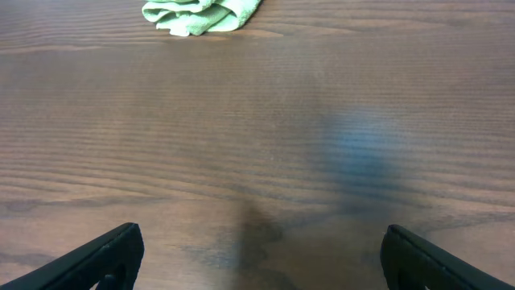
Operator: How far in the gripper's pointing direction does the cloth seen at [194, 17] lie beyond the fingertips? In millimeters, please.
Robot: 242 millimeters
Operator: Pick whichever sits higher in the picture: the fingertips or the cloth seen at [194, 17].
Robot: the cloth seen at [194, 17]
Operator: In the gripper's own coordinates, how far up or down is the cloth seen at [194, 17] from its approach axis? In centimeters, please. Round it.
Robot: 7 centimeters up
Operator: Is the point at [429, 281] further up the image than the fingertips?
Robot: no
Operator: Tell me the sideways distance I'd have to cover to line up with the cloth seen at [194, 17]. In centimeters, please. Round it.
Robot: 7 centimeters to the left
